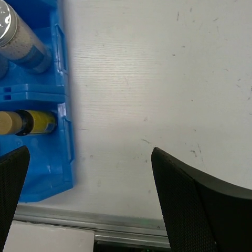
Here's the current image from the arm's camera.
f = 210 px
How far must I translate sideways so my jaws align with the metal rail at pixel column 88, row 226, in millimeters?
Left: 13 mm.
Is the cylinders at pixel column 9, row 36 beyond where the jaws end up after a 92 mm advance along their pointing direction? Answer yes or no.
Yes.
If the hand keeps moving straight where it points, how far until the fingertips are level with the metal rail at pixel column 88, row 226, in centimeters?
2.0 cm.
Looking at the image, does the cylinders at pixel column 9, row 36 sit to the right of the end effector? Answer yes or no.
No.
